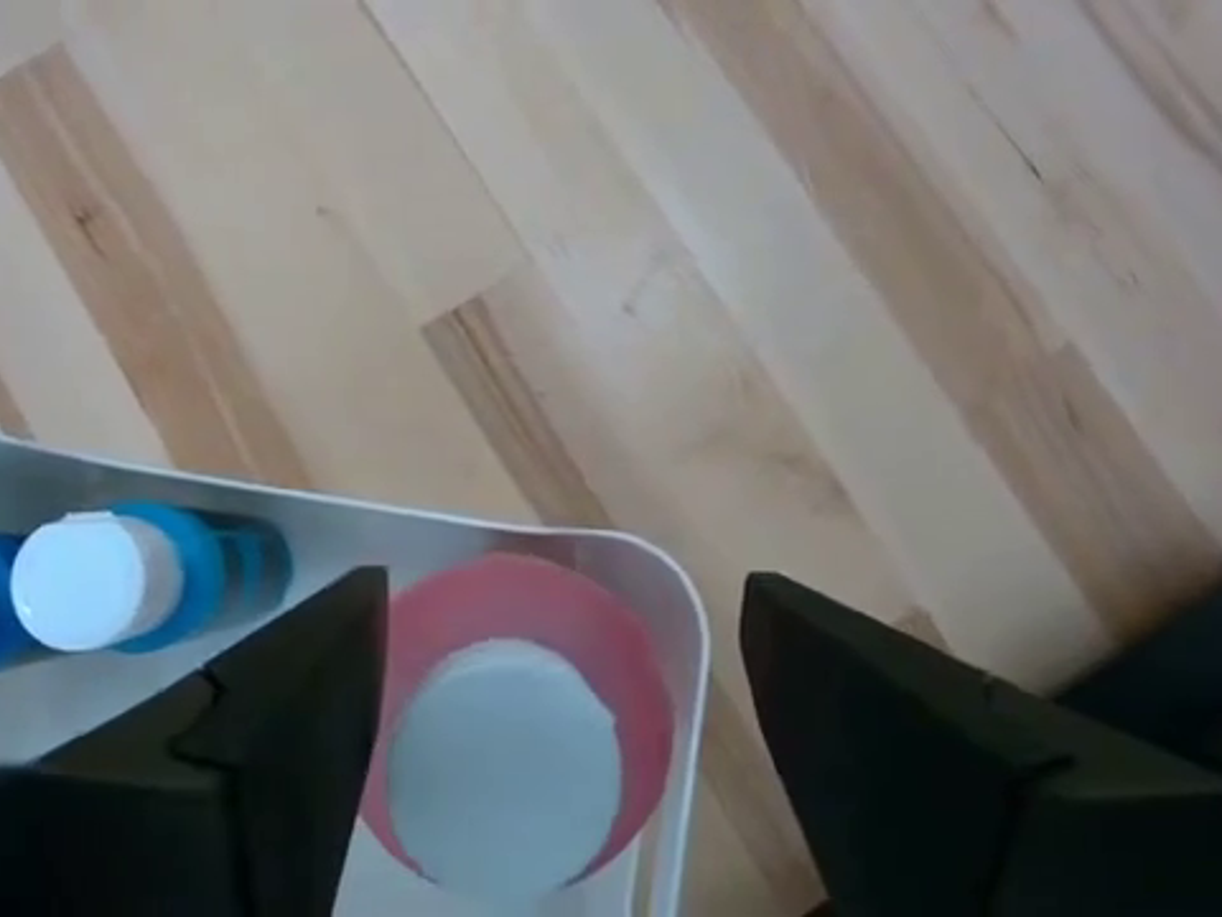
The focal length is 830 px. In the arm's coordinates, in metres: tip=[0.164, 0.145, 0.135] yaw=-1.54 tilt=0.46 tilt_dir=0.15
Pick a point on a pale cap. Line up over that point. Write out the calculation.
Pale cap: pixel (502, 742)
Spot straight below the gripper: (567, 598)
Gap right in the picture ≈ -0.008 m
Gap up in the picture ≈ -0.015 m
Picture right, in the arm's axes = (cos(yaw), sin(yaw)) = (cos(-1.54), sin(-1.54)) = (0.031, -1.000)
Picture up, in the arm's axes = (-sin(yaw), cos(yaw)) = (1.000, 0.031)
Move = gap right × picture right + gap up × picture up = -0.008 × (0.031, -1.000) + (-0.015) × (1.000, 0.031) = (-0.015, 0.008) m
Target = tip + move = (0.164, 0.145) + (-0.015, 0.008) = (0.149, 0.153) m
Distance to move = √((-0.015)² + 0.008²) = 0.017 m
Lined up before moving (within 0.02 m)? 0.017 < 0.02, so yes
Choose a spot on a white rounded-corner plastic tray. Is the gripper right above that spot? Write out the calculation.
White rounded-corner plastic tray: pixel (681, 599)
Spot straight below the gripper: (567, 598)
Gap right in the picture ≈ 0.027 m
Gap up in the picture ≈ -0.004 m
Picture right, in the arm's axes = (cos(yaw), sin(yaw)) = (cos(-1.54), sin(-1.54)) = (0.031, -1.000)
Picture up, in the arm's axes = (-sin(yaw), cos(yaw)) = (1.000, 0.031)
Move = gap right × picture right + gap up × picture up = 0.027 × (0.031, -1.000) + (-0.004) × (1.000, 0.031) = (-0.003, -0.027) m
Target = tip + move = (0.164, 0.145) + (-0.003, -0.027) = (0.161, 0.118) m
Distance to move = √((-0.003)² + (-0.027)²) = 0.027 m
Lined up (within 0.02 m)? 0.027 ≥ 0.02, so no
